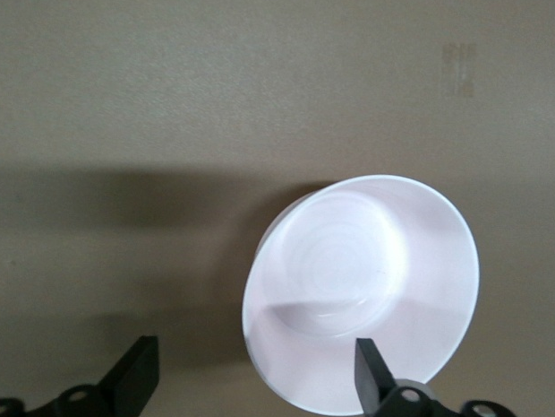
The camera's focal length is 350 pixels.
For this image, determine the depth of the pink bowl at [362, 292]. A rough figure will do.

8 inches

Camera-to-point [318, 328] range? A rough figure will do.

8 inches

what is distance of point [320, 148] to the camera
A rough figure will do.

7 inches

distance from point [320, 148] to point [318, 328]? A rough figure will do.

4 inches

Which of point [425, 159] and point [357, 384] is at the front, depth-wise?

point [357, 384]

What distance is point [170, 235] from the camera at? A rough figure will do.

7 inches

